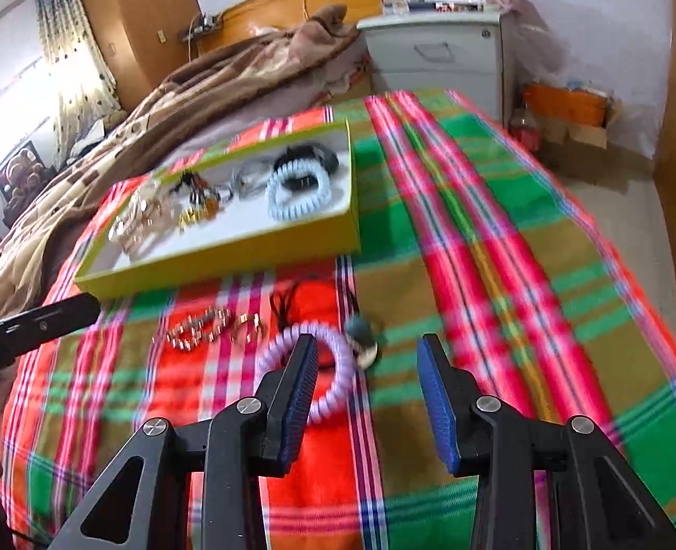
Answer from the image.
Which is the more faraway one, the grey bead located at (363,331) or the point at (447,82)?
The point at (447,82)
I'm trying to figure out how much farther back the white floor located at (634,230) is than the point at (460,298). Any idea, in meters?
0.516 meters
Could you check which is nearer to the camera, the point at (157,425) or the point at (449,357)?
The point at (157,425)
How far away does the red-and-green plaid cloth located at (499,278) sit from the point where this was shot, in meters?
0.162 meters
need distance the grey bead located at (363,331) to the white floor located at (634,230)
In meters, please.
1.057 meters
